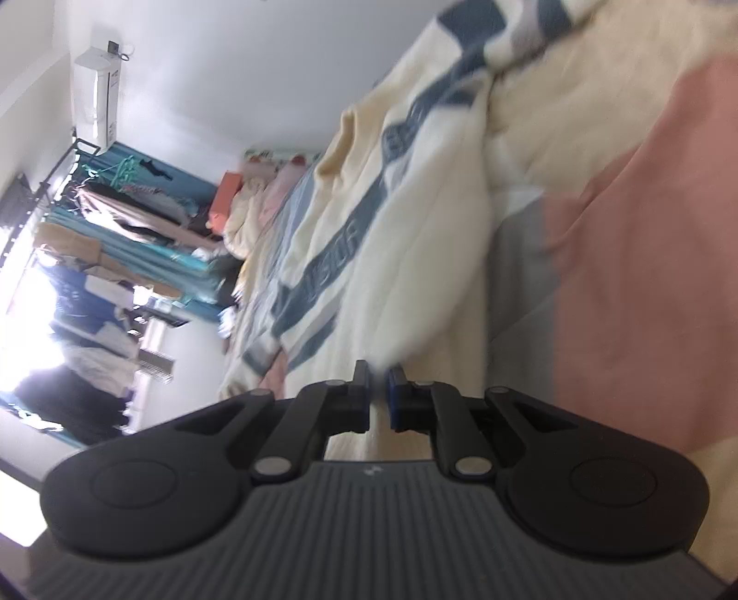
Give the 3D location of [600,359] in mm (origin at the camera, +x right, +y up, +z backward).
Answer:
(110, -37, -138)

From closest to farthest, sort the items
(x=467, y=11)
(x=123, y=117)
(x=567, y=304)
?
(x=567, y=304) → (x=467, y=11) → (x=123, y=117)

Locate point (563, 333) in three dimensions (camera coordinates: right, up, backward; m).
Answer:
(0.101, -0.026, -0.162)

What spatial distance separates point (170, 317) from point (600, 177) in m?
1.957

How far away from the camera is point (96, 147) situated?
1663mm

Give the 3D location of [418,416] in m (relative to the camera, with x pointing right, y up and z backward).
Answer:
(0.013, -0.037, -0.092)

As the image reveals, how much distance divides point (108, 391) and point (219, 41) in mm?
1933

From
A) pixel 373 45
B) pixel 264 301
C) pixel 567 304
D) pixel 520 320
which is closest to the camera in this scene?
pixel 567 304

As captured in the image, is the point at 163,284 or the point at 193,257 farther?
the point at 193,257

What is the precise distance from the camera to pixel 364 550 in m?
0.037

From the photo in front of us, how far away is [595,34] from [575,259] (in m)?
0.216

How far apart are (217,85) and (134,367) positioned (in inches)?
65.21

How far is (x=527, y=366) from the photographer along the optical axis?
17.7 centimetres

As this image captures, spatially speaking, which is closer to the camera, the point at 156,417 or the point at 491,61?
the point at 491,61

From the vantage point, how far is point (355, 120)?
20.60 inches

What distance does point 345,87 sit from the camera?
159.5 cm

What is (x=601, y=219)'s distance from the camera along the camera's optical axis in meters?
0.156

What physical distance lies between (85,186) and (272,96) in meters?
1.176

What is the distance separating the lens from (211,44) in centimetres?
134.5

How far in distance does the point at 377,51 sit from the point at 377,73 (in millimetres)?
127

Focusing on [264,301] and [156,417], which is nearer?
[264,301]

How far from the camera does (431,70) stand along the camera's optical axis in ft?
1.356

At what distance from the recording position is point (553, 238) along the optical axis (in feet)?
0.613
